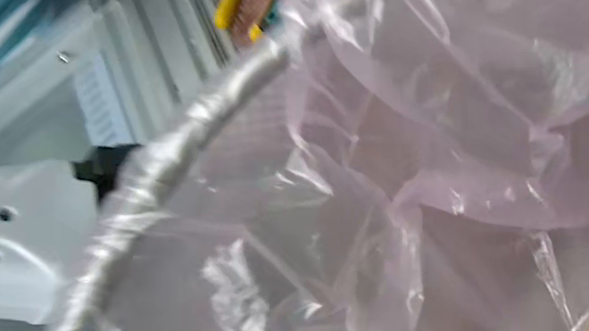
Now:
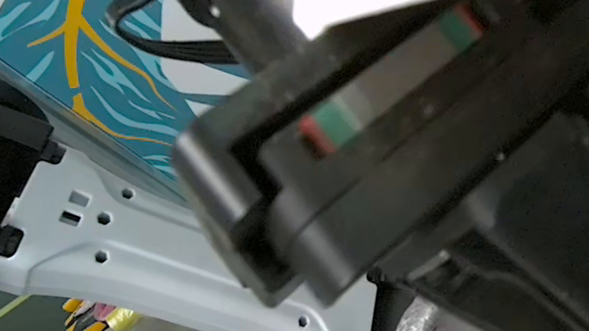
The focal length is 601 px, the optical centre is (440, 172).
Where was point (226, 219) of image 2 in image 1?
moved
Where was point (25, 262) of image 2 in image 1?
out of view
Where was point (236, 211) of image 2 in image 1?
moved
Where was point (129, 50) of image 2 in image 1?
out of view
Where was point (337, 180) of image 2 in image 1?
moved
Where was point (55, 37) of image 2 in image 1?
out of view
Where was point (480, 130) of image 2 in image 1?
moved
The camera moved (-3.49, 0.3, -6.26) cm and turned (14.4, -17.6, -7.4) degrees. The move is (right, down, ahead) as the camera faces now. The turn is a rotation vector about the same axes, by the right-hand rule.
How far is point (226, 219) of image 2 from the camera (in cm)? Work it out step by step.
In image 1: it moved, so can't triangulate
Depth by eye ≈ 7.8 cm
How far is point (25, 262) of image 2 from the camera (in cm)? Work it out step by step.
In image 1: out of view, so can't triangulate
Depth by eye ≈ 27.6 cm
